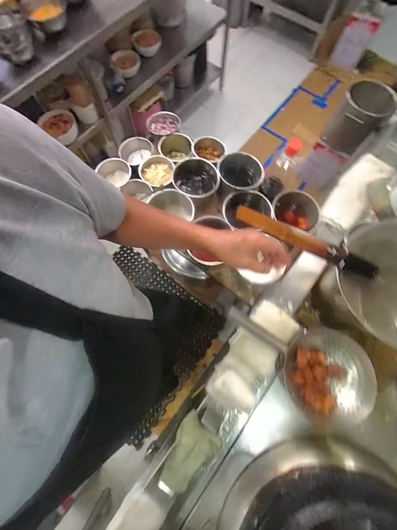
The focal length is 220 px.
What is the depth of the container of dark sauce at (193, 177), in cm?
74.0
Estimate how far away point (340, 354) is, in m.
0.552
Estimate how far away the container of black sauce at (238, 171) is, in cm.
76.9
